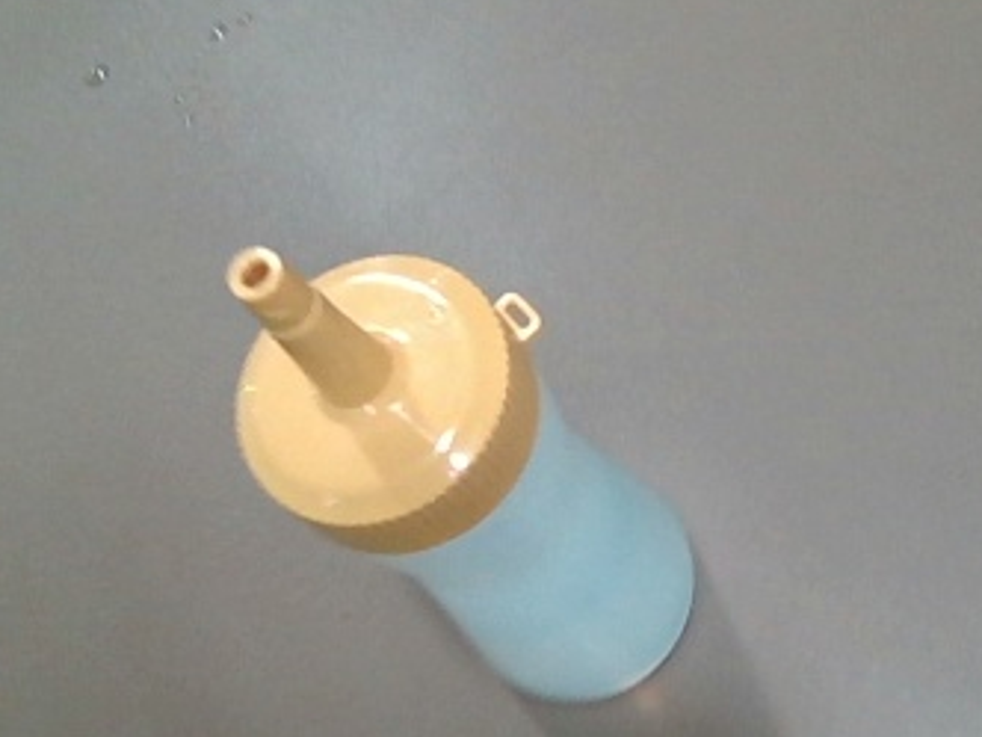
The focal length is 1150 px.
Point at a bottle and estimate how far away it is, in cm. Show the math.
Position in the image: (486, 498)
Opposite edges: (378, 554), (530, 354)
Size in the image = sqrt((530 - 378)^2 + (554 - 354)^2) = 251 px
True size: about 4.6 cm
Depth = focal length * true size / size in the image = 1150 * 4.6 / 251 = 21.1 cm
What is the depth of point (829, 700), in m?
0.320
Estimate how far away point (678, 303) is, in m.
0.370
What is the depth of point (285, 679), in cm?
36.2
